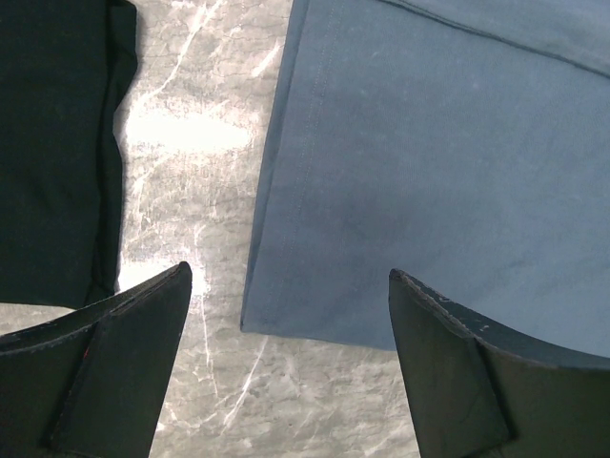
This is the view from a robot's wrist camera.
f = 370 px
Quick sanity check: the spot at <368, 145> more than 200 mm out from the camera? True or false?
true
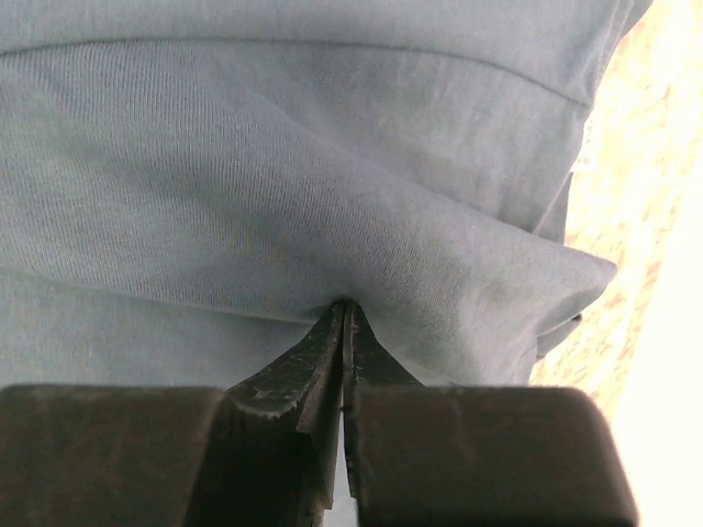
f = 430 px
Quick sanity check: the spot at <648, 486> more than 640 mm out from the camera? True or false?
false
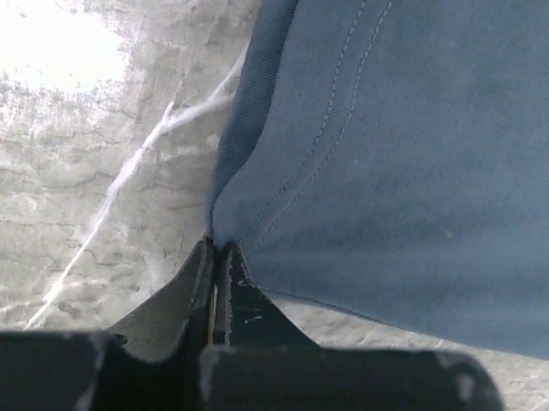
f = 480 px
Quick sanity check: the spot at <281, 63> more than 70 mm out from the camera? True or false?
true
